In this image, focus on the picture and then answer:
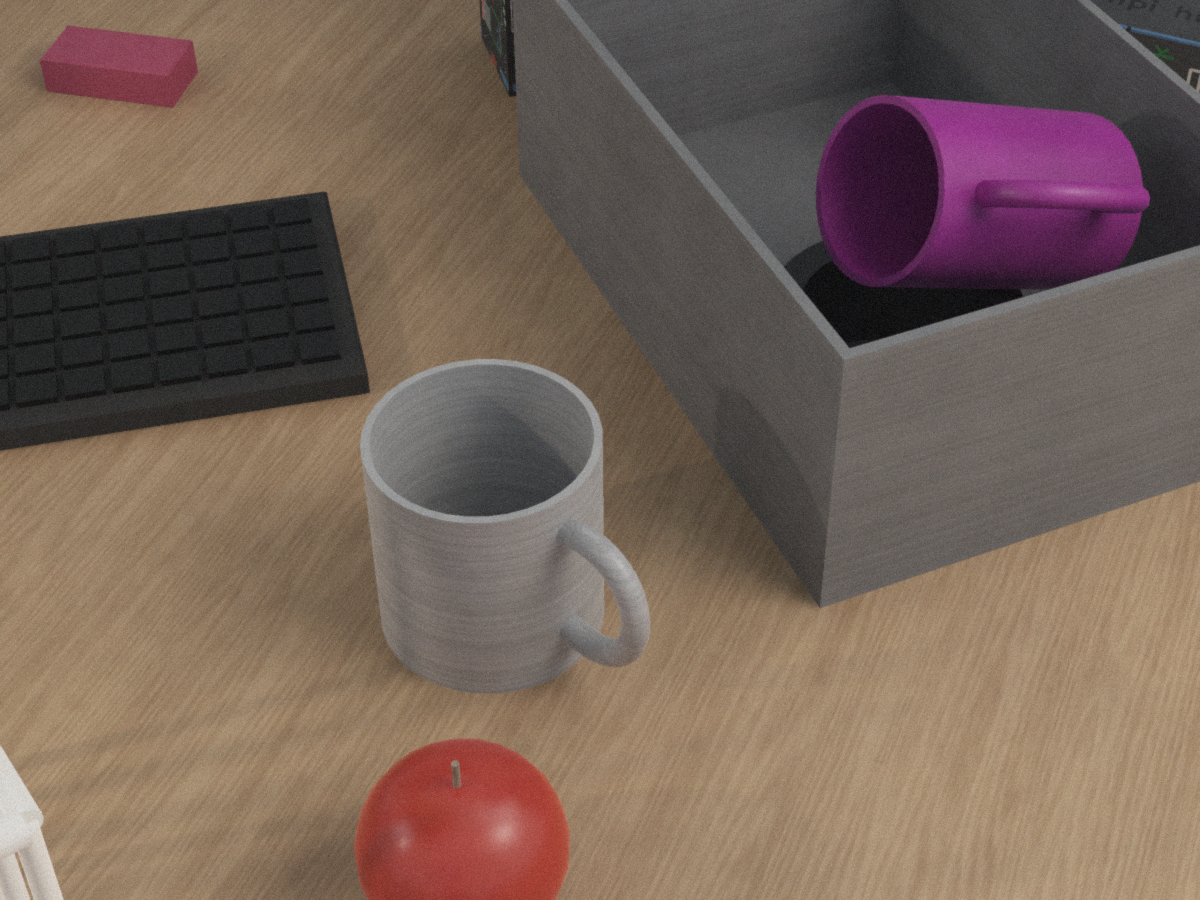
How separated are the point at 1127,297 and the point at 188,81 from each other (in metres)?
0.507

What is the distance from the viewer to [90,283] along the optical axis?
863 millimetres

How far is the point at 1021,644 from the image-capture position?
0.731 metres

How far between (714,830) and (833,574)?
113 mm

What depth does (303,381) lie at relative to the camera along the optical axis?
0.821 meters

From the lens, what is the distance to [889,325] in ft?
2.782

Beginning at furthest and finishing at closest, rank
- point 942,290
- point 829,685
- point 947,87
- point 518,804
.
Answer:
point 947,87
point 942,290
point 829,685
point 518,804

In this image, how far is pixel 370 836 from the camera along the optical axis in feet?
2.009

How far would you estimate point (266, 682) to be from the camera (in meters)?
0.721

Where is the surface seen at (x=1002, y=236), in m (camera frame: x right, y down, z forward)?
(0.146, -0.078, 0.734)

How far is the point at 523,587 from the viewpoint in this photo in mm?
683

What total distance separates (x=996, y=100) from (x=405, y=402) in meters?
0.346

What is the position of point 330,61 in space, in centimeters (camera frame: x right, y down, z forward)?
(-13.6, -19.6, 102.1)

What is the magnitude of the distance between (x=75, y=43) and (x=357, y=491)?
1.120 feet

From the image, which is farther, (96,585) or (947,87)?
(947,87)

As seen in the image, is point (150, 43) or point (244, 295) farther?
point (150, 43)

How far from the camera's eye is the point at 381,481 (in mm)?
673

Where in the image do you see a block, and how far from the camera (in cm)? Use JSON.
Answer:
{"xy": [119, 66], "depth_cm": 98.3}
